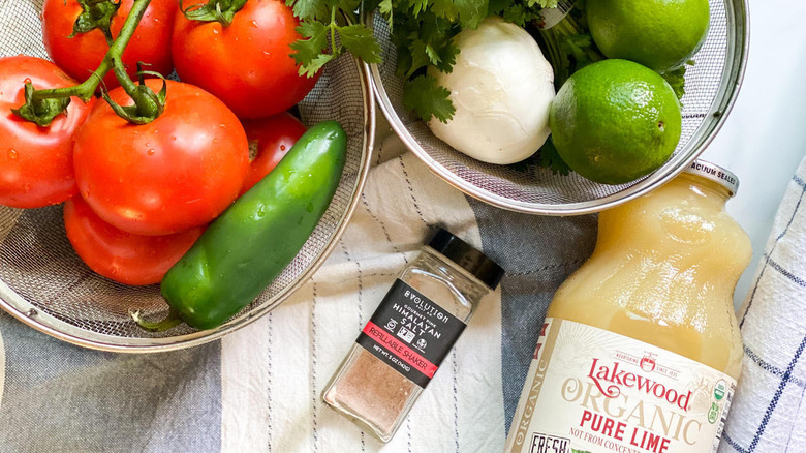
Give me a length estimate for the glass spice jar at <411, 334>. About 11.2 centimetres
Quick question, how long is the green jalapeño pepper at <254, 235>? About 12.0 centimetres
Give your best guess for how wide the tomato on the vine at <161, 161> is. About 7.4 centimetres
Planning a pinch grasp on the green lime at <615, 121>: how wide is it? About 5.5 centimetres
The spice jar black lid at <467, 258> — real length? About 4.2 centimetres
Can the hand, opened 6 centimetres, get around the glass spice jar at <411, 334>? Yes
